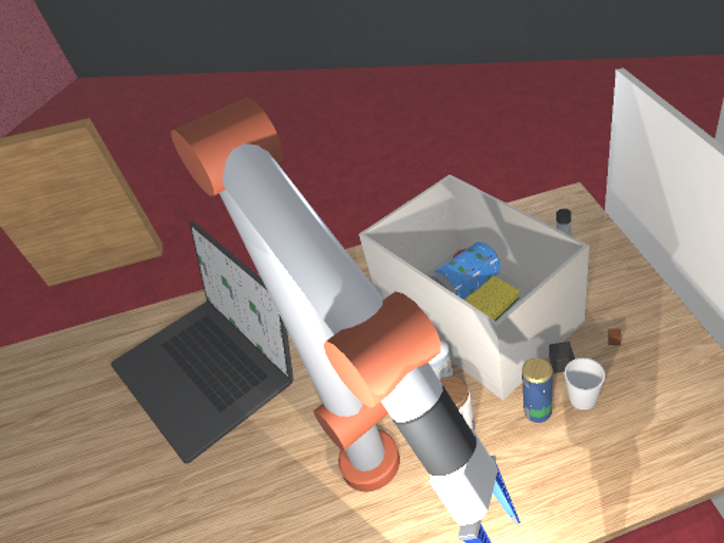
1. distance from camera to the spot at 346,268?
Approximately 61.7cm
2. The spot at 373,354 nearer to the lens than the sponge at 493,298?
Yes
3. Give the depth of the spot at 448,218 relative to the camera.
Approximately 138.0cm
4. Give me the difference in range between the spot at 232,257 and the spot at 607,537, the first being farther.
Approximately 33.5cm
